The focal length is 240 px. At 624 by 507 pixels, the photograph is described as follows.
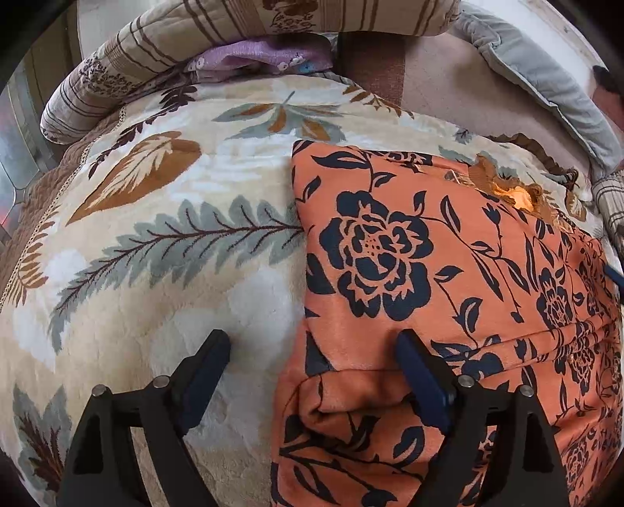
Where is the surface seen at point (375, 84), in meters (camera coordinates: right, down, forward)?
(0.108, -0.303, 0.300)

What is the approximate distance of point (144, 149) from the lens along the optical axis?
19.6 cm

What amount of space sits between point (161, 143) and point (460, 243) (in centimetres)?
29.5

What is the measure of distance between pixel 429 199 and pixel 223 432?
0.627 ft

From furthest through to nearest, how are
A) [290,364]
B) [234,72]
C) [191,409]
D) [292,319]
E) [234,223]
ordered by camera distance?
[234,72] → [234,223] → [292,319] → [290,364] → [191,409]

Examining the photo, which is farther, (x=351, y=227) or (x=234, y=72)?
(x=234, y=72)

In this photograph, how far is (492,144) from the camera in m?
0.283

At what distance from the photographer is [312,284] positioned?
113mm

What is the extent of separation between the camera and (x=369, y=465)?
0.080m

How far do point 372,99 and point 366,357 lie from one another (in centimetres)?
35.1

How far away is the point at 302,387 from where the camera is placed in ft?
0.297

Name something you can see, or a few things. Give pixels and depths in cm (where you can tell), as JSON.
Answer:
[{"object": "striped brown bolster", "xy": [233, 35]}, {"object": "grey cushion", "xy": [538, 70]}, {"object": "tan-brown sheet", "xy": [429, 78], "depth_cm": 26.7}, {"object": "purple cloth", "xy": [265, 58]}, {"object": "cream leaf-patterned blanket", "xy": [155, 254], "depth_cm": 13.5}]

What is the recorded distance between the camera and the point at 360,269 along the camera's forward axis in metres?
0.117

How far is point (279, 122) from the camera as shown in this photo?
0.752 feet

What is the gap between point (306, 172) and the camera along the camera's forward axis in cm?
15.1

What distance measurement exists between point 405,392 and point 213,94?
1.285ft

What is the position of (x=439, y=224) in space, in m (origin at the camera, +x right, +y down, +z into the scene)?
(0.086, -0.029, 0.142)

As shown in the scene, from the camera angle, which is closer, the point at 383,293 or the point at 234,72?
the point at 383,293
